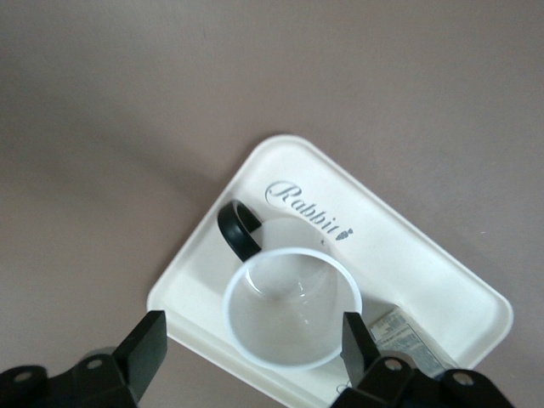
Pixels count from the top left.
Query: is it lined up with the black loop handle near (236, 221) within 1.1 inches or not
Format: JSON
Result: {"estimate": false}
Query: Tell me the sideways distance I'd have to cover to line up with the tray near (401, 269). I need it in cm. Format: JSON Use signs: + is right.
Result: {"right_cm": 13.0}
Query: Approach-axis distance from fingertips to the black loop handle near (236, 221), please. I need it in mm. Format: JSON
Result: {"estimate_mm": 64}
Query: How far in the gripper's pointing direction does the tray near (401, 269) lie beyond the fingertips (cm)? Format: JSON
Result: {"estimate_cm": 14.6}
